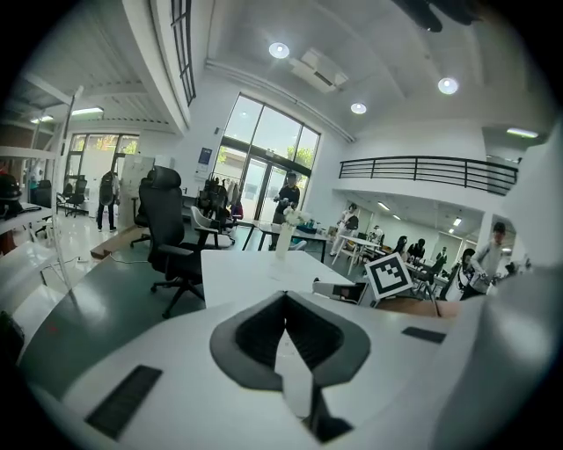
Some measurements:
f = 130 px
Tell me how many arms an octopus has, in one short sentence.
An octopus has eight arms.
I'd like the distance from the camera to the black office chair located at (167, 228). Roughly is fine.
Its depth is about 82 cm.
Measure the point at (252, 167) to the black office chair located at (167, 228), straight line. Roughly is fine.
About 345 cm.
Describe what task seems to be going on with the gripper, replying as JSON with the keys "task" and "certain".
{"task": "The gripper is in a large workspace with people around and seems to be empty or getting set up, but no specific task is clear.", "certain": false}
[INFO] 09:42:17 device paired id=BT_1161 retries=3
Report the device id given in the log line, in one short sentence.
The device id is BT_1161.
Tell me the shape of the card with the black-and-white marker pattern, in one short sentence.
The card with the marker pattern is square.
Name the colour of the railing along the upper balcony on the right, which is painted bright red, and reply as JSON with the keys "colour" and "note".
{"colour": "black", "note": "The balcony railing is black, not bright red."}
